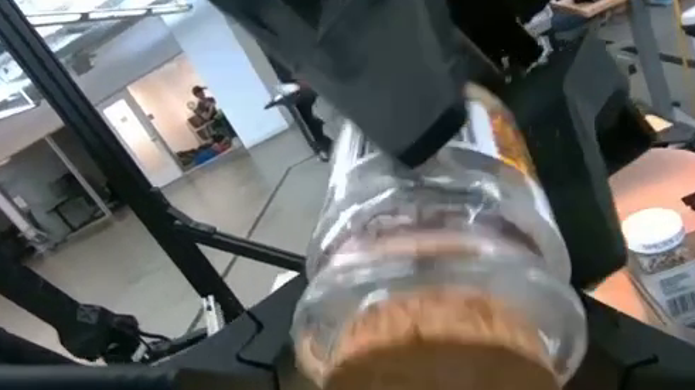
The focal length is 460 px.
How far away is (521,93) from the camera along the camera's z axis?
0.119 metres

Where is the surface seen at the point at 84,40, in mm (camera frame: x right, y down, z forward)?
(-2535, -1497, 4523)

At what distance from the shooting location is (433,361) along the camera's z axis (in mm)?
60

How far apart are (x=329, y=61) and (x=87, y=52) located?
5.308 metres

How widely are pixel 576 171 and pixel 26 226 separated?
542.8 centimetres

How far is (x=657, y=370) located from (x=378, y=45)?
0.187 ft

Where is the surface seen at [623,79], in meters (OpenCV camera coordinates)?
(0.077, -0.032, 0.124)

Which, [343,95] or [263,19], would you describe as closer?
[343,95]

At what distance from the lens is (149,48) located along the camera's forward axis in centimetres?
472.4

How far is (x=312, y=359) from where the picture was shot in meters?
0.068

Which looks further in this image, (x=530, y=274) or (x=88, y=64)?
(x=88, y=64)

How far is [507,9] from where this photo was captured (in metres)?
0.135

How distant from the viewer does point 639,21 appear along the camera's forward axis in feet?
7.114

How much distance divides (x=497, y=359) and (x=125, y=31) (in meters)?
5.335

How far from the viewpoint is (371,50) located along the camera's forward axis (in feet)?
0.225

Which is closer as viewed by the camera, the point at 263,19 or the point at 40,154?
the point at 263,19

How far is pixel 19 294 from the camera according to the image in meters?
0.761
